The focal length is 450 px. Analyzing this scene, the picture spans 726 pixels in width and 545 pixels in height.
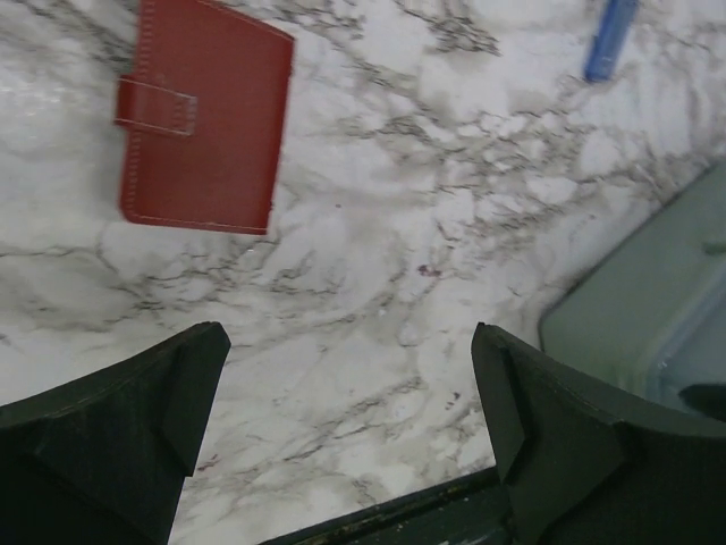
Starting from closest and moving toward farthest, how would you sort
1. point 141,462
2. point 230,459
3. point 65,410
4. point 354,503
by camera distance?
1. point 65,410
2. point 141,462
3. point 230,459
4. point 354,503

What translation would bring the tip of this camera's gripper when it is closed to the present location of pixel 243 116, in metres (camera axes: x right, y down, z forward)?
(-0.055, -0.099, 0.072)

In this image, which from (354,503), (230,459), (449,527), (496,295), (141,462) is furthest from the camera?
(449,527)

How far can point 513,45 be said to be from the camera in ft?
1.10

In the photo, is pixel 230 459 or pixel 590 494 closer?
pixel 590 494

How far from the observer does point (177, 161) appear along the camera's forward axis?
0.21 meters

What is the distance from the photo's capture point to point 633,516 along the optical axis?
2.59 inches

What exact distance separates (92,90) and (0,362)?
134 millimetres

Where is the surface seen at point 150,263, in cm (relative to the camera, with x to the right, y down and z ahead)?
(-11.4, -0.7, 23.2)

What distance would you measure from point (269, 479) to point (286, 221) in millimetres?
182

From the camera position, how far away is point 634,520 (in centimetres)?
6.6

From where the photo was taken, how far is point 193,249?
0.24m

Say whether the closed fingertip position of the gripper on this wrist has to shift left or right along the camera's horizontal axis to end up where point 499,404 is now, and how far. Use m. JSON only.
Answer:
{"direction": "right", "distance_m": 0.045}

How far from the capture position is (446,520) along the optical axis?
1.483 feet

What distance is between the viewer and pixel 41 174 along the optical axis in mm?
197

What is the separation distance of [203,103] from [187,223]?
5.7 centimetres

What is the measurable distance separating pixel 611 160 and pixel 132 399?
48.9 centimetres

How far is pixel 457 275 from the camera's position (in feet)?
1.20

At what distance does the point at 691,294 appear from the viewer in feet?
1.25

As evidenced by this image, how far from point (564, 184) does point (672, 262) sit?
137 mm

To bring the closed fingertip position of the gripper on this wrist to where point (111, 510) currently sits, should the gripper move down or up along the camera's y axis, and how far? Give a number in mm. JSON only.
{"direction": "down", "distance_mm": 27}

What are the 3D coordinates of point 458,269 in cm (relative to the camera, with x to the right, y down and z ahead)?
(7.5, -0.7, 36.5)

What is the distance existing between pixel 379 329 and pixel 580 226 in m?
0.25

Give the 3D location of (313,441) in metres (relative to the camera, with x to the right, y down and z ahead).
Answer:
(-0.039, 0.119, 0.325)

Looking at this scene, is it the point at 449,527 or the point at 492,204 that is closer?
the point at 492,204

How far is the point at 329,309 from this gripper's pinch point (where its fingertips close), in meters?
0.15

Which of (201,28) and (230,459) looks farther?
(230,459)
